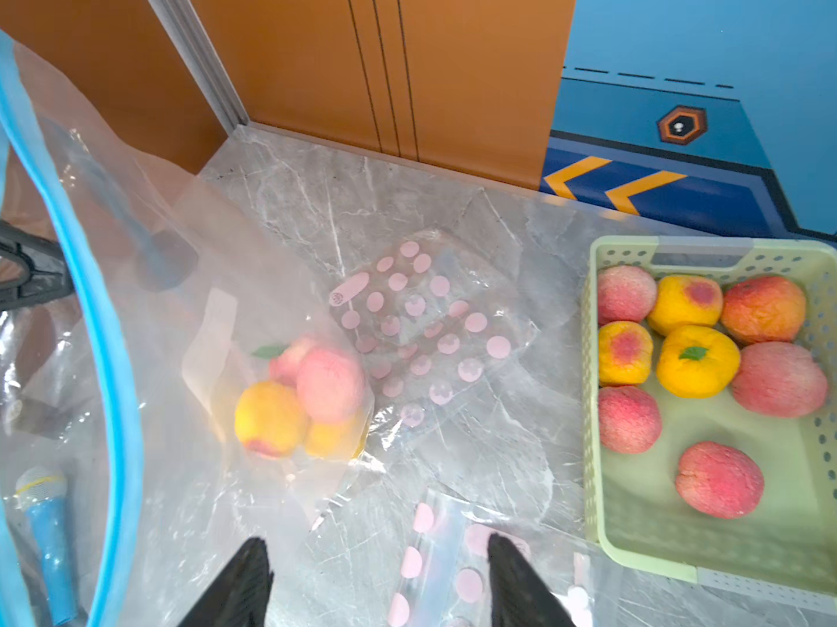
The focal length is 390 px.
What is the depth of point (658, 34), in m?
0.377
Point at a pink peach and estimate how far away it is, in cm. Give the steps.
Pixel: (720, 481)
Edges: (710, 514), (729, 447)
Apparent span = sqrt((729 - 710)**2 + (514 - 447)**2) = 70 px
Real span ~ 5.7 cm
Distance = focal length * real span / apparent span = 390 * 5.7 / 70 = 31.8 cm
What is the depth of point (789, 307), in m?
0.370
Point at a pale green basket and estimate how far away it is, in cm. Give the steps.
Pixel: (832, 549)
Edges: (764, 240), (764, 597)
Apparent span = 597 - 240 = 357 px
Real span ~ 29.9 cm
Distance = focal length * real span / apparent span = 390 * 29.9 / 357 = 32.7 cm
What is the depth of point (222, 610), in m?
0.071
